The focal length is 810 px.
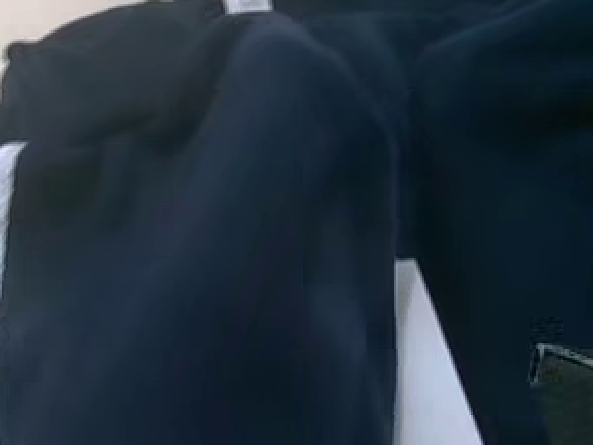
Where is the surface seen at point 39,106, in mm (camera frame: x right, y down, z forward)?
(-88, -40, 271)

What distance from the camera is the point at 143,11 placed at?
0.292m

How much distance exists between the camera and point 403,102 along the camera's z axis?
0.235 meters

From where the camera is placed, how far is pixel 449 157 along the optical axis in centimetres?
21.6

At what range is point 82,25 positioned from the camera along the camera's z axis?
0.295m

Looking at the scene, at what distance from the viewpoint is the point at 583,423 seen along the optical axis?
96mm

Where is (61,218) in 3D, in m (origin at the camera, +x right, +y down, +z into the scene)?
(-0.069, -0.001, 0.231)

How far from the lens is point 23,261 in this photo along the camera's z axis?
0.743ft

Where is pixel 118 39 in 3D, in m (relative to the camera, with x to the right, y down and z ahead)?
(-0.062, -0.063, 0.280)

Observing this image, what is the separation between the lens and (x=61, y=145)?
252mm

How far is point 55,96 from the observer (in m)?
0.271

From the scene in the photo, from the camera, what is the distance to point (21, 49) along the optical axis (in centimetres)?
29.6
